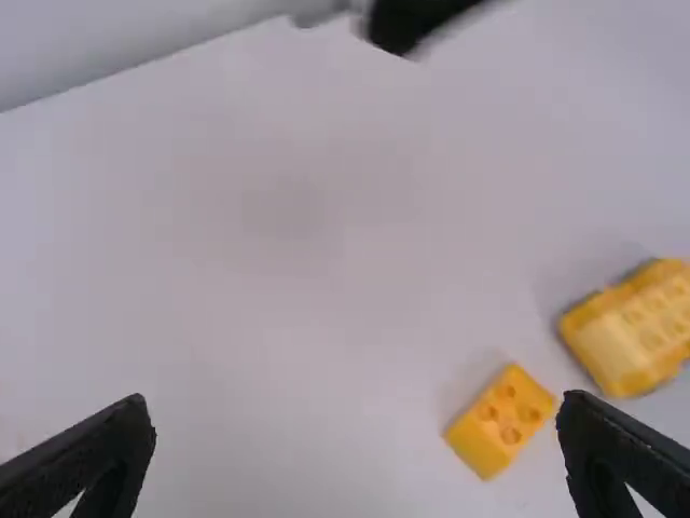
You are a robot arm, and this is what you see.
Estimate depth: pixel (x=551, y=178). ~320 mm
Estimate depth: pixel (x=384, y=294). ~279 mm
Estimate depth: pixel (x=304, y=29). ~399 mm
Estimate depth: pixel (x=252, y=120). ~347 mm
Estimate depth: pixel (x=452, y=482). ~230 mm
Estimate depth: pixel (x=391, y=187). ~317 mm
